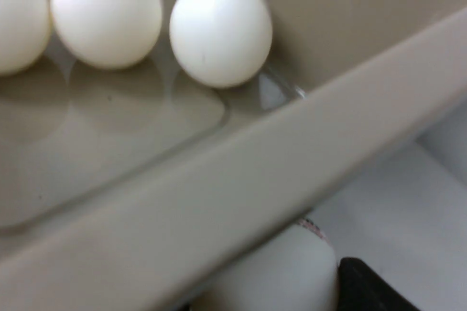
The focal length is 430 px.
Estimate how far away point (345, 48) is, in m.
0.176
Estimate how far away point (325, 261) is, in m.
0.102
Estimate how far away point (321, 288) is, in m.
0.098
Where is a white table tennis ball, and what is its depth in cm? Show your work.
Location: (220, 27)
Opposite edges: (171, 43), (271, 43)
Size in pixels = 271 - 171 = 100 px
True size ≈ 3.8 cm
Distance = focal length * true size / size in pixels = 430 * 3.8 / 100 = 16.3 cm
